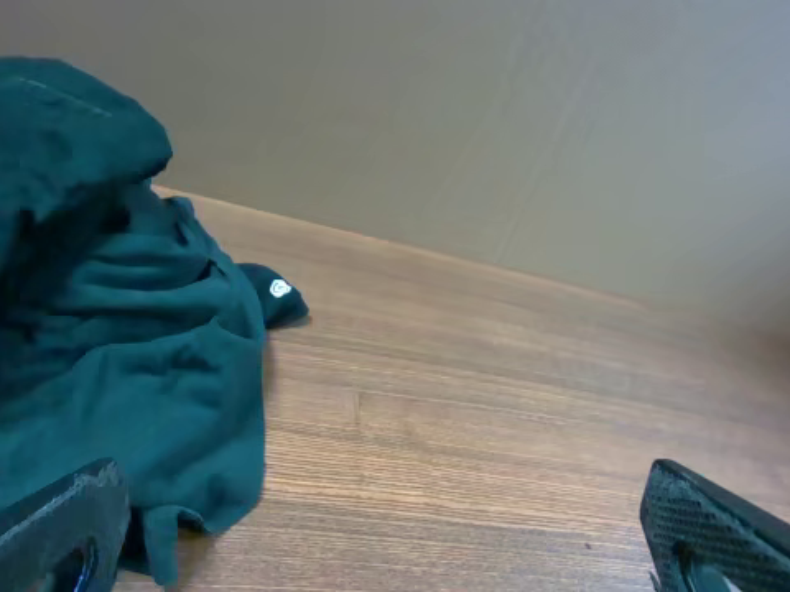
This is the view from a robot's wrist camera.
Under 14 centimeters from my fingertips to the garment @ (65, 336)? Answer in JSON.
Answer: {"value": false}
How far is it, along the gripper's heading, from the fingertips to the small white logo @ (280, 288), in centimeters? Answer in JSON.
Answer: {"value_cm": 32.3}
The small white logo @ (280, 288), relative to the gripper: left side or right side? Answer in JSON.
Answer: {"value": "left"}
